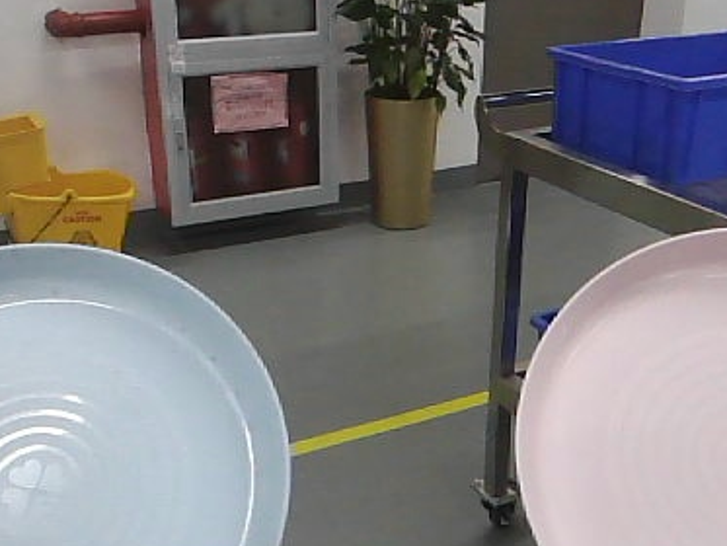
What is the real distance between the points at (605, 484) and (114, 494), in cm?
18.6
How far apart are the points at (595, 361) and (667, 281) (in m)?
0.046
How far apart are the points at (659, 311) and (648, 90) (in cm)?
119.5
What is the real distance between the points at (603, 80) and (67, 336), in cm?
136.5
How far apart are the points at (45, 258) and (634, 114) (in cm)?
132.0
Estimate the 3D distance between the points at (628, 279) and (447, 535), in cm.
175.6
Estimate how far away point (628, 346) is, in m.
0.391
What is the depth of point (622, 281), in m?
0.391
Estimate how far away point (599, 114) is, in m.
1.597
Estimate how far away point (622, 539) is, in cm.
36.3
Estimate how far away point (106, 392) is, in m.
0.368
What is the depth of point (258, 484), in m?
0.362
